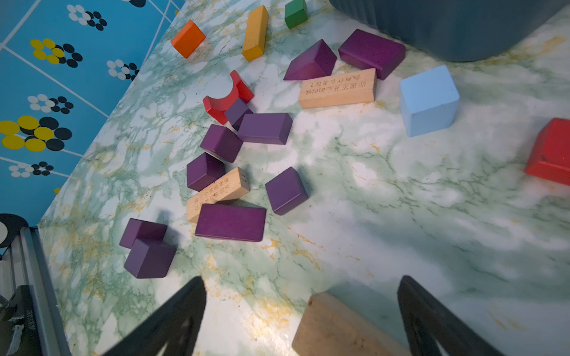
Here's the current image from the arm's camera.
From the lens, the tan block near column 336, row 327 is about 11.0 centimeters away.
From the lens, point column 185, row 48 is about 39.9 centimeters away.
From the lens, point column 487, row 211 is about 12.5 centimeters away.
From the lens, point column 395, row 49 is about 18.0 centimeters away.
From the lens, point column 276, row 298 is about 15.9 centimeters away.
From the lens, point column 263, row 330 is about 15.4 centimeters away.
